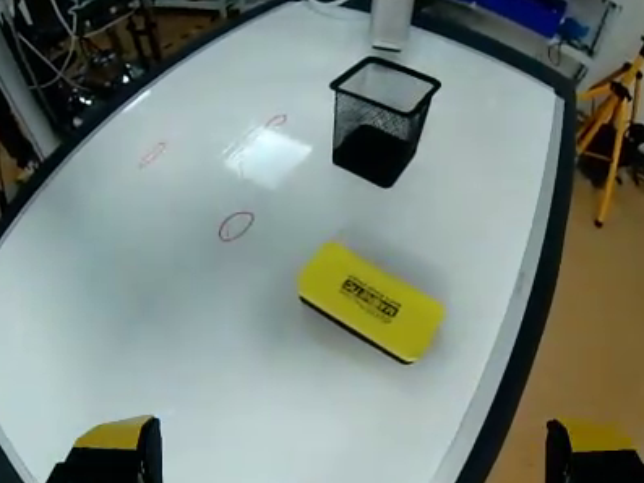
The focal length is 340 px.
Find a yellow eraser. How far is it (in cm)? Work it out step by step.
Pixel: (343, 286)
Edges: (305, 265), (432, 339)
Size in pixels = sqrt((432 - 305)^2 + (339 - 265)^2) = 147 px
Actual size ≈ 11.2 cm
Depth = focal length * actual size / size in pixels = 340 * 11.2 / 147 = 25.9 cm
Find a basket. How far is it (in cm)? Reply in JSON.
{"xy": [383, 114], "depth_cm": 25.6}
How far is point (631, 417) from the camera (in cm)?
97.8
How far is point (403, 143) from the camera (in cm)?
27.9
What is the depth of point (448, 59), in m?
0.475
